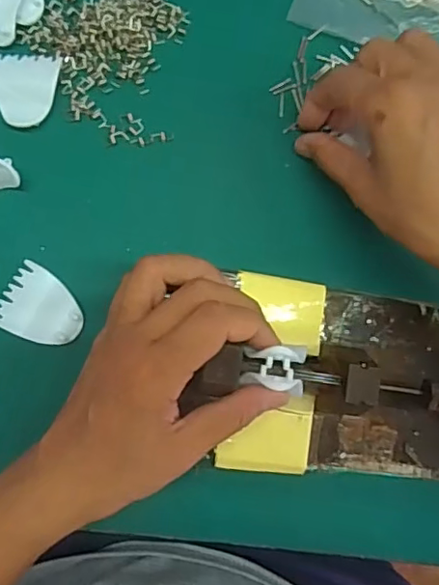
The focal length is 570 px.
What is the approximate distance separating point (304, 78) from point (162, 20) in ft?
0.307

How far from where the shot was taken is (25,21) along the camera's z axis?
12.51 inches

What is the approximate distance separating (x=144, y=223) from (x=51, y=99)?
90mm

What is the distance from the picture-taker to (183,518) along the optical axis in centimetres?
32.5

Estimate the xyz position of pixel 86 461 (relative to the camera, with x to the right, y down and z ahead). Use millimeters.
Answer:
(-61, 77, 261)

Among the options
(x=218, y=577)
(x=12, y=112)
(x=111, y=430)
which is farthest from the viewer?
(x=218, y=577)

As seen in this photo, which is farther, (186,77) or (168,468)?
(186,77)

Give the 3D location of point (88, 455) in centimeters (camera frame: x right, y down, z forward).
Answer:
(-6.0, 7.4, 26.1)

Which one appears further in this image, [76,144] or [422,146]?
[76,144]

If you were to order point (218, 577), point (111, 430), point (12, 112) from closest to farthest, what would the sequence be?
point (111, 430) → point (12, 112) → point (218, 577)

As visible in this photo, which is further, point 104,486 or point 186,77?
point 186,77

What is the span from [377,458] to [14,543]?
0.646 ft

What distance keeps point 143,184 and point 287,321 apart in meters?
0.116

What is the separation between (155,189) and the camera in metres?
0.331

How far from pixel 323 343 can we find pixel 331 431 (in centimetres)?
4.9

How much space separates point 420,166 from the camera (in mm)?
262

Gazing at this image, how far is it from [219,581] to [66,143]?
31.0 cm

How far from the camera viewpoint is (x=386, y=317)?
336 mm

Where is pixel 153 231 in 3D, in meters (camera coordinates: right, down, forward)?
(-0.039, -0.036, 0.330)

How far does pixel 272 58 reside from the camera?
344 millimetres

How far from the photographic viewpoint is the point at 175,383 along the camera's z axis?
0.845 ft

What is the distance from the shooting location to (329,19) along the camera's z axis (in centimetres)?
34.9

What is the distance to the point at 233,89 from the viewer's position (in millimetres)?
342
